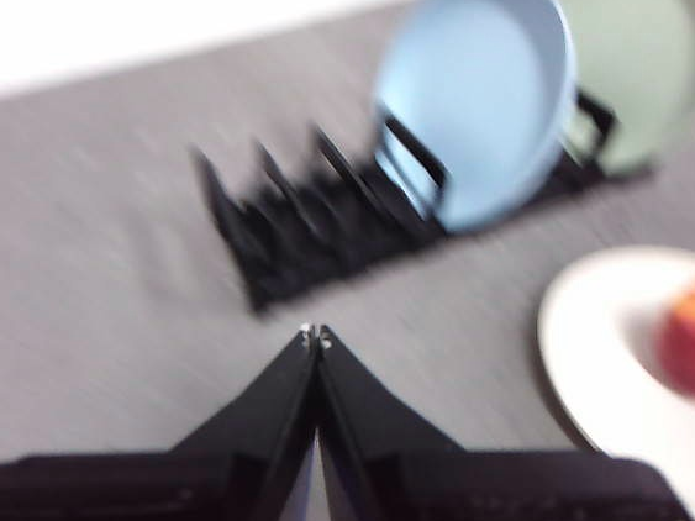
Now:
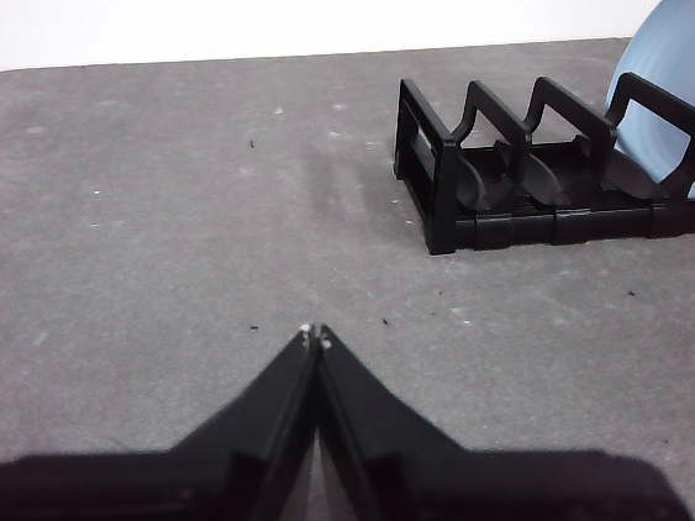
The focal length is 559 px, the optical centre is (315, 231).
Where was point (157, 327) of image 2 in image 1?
hidden
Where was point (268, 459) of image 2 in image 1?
on the gripper
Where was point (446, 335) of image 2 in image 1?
hidden
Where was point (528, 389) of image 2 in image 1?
hidden
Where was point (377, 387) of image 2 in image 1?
on the gripper
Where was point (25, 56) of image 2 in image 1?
out of view
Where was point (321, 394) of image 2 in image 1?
on the gripper
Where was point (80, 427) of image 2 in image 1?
out of view
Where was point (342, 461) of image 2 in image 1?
on the gripper
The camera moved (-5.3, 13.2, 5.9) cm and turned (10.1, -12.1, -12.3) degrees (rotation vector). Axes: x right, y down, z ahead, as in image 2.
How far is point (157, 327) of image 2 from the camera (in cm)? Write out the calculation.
In image 1: hidden, so can't triangulate
Depth ≈ 30.8 cm
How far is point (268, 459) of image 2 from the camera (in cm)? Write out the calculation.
In image 1: it moves with the camera, so can't triangulate
Depth ≈ 7.6 cm
